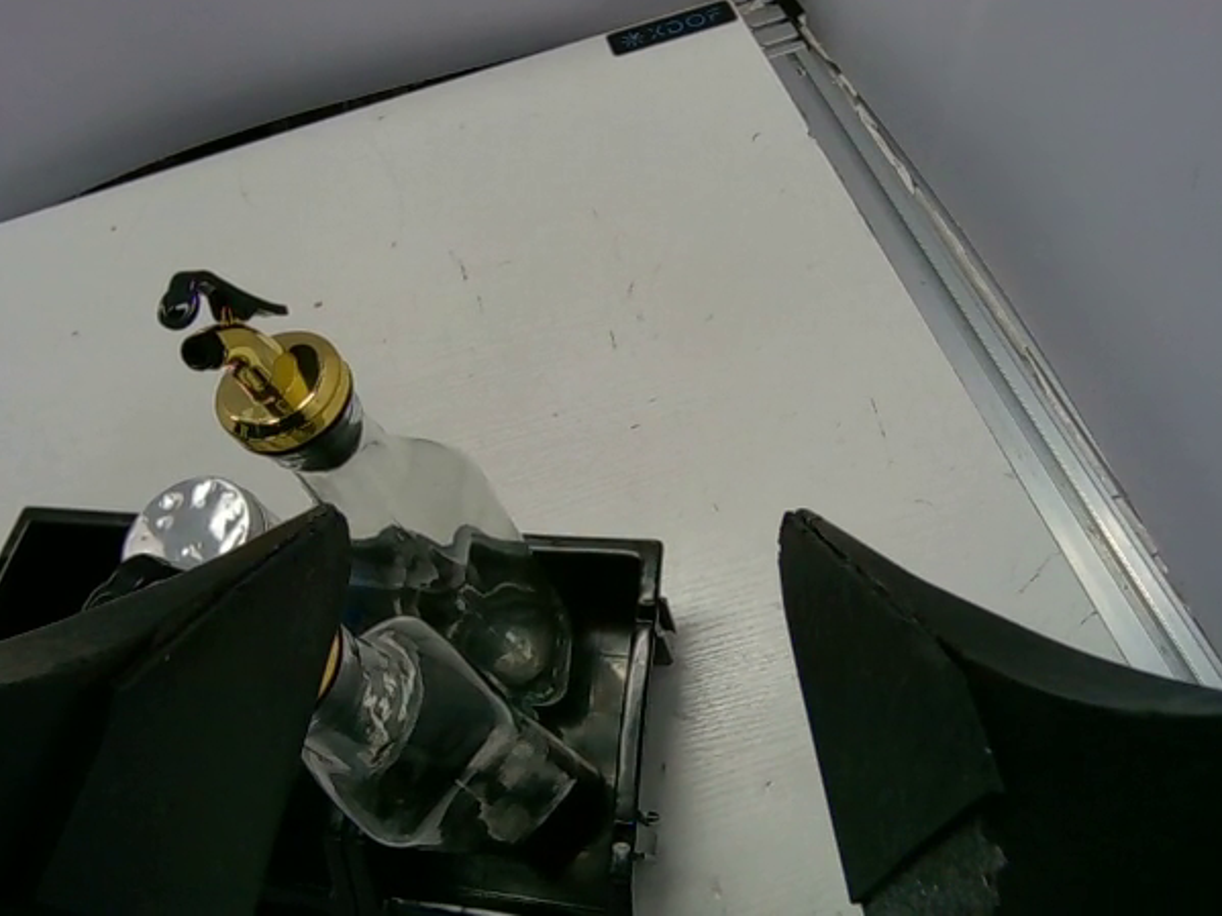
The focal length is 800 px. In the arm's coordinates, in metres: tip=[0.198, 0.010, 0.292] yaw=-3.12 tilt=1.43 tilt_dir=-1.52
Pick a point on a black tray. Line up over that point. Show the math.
Black tray: pixel (325, 870)
Spot straight below the gripper: (693, 769)
Offset right in the image: about -0.167 m
Offset up in the image: about -0.045 m
Image right, in the arm's axes = (cos(yaw), sin(yaw)) = (cos(-3.12), sin(-3.12)) = (-1.000, -0.022)
Image up, in the arm's axes = (-sin(yaw), cos(yaw)) = (0.022, -1.000)
Move = offset right * image right + offset up * image up = -0.167 * (-1.000, -0.022) + (-0.045) * (0.022, -1.000) = (0.166, 0.049) m
New position = tip + move = (0.198, 0.010) + (0.166, 0.049) = (0.364, 0.059) m
Distance to move = sqrt(0.166^2 + 0.049^2) = 0.173 m
Lined up already (within 0.02 m)? 0.173 >= 0.02, so no
